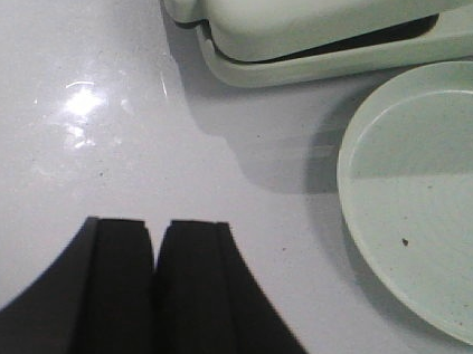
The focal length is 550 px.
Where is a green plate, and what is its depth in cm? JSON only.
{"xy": [427, 168], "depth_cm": 35.7}
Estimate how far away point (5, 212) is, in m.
0.362
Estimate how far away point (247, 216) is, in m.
0.356
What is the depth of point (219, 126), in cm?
38.4
